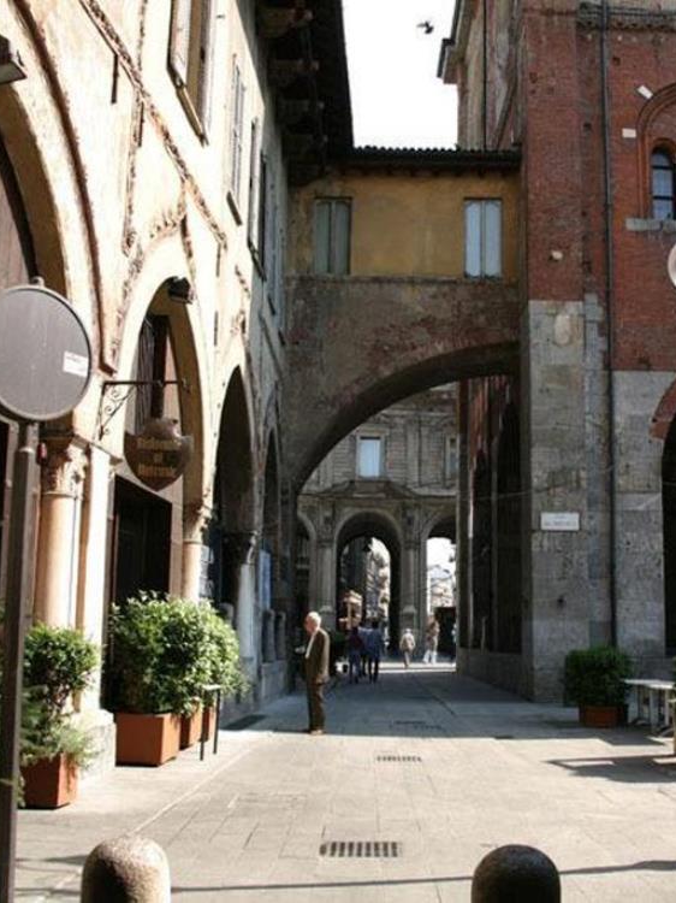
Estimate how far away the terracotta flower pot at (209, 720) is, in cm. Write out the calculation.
Edge pixels: (211, 705), (208, 741)
True size: about 40.4 cm
Size in pixels = sqrt((211 - 208)^2 + (741 - 705)^2) = 36 px
Focal length: about 1100 px
Distance from the camera = focal length * true size / size in pixels = 1100 * 40.4 / 36 = 1234.4 cm
